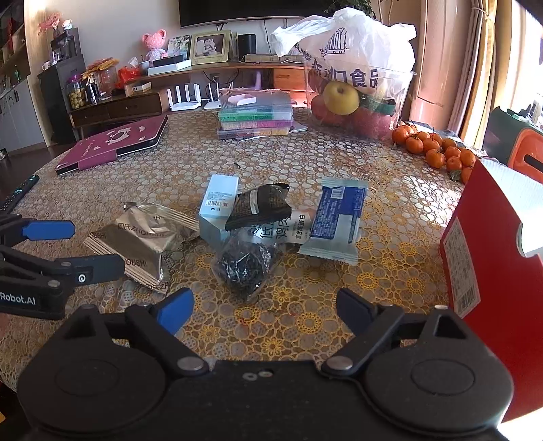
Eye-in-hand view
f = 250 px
Depth to point (72, 333), please.
Answer:
about 61 millimeters
How far is the silver pouch seen at (143, 239) to the blue-and-white packet seen at (338, 221)?
Answer:
about 171 millimeters
Quick sanity check: point (313, 126) more than 200 millimeters out from the camera?
Answer:
yes
How far from the camera would you say point (457, 167) is?
Answer:
about 330 millimeters
What's the range from the camera to the silver pouch seen at (143, 239)?
Answer:
about 202 millimeters
Work out how far the blue-and-white packet seen at (338, 221) is from the camera's viewpoint.
Answer:
about 215 millimeters
Hey, which is nearer the camera, point (256, 182) or point (463, 113)?
Answer:
point (256, 182)
